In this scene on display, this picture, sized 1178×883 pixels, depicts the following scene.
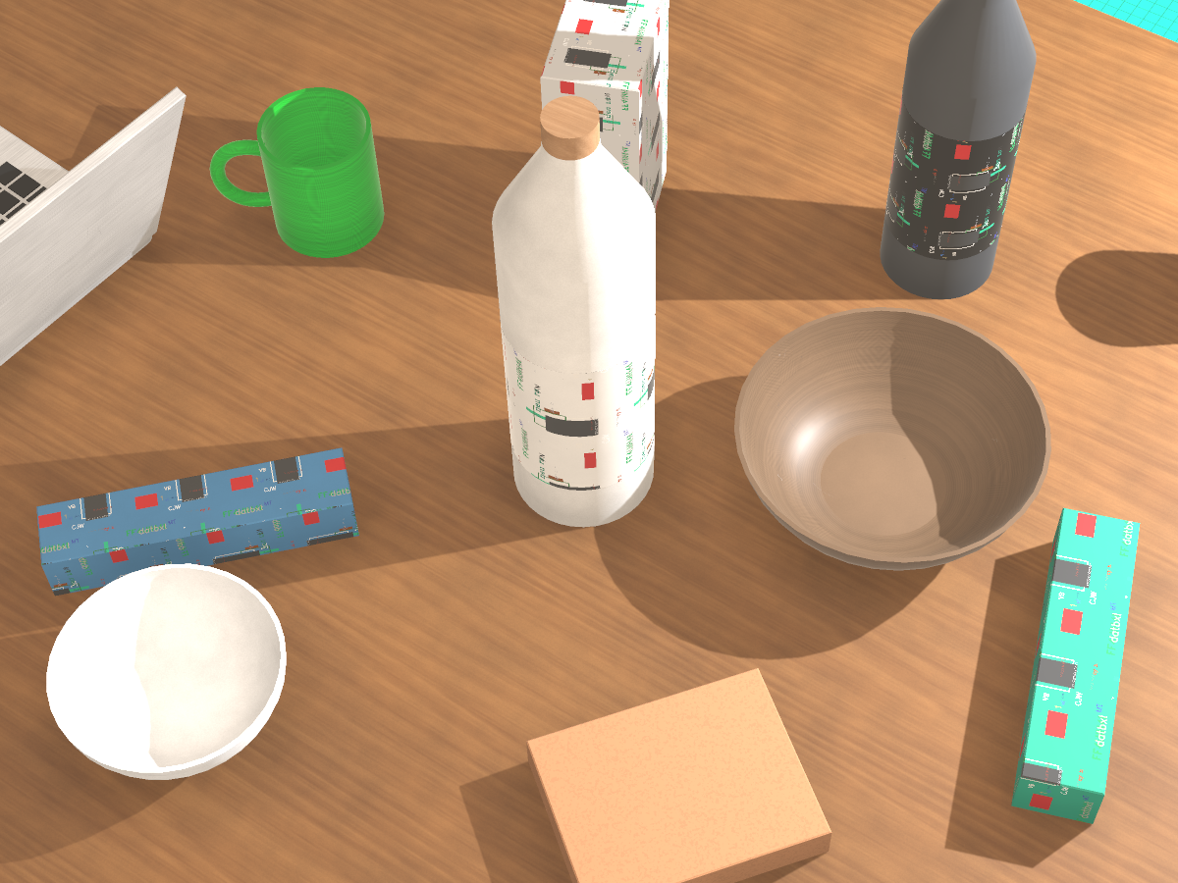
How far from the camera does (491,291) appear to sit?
1.394 metres

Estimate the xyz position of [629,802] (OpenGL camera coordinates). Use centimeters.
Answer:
(2.2, -19.8, -114.7)

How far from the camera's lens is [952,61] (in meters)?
1.224

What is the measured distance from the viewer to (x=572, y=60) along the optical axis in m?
1.279

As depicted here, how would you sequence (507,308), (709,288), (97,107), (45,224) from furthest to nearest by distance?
(97,107) > (709,288) > (45,224) > (507,308)

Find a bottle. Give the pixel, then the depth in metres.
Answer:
(577, 323), 1.121 metres

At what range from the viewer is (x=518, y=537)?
4.199 ft

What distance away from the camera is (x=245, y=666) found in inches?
48.07

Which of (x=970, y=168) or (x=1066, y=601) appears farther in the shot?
(x=970, y=168)

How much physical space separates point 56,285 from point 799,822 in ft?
1.909

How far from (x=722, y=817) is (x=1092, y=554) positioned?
0.273m

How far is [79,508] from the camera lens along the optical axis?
4.118ft

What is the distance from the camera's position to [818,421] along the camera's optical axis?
131.3cm

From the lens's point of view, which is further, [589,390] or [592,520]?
[592,520]

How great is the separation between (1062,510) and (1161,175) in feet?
1.064

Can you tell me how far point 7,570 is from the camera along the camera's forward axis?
1274 mm

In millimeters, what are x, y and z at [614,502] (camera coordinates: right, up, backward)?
(15, -37, -1269)

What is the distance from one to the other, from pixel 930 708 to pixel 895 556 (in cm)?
9.8
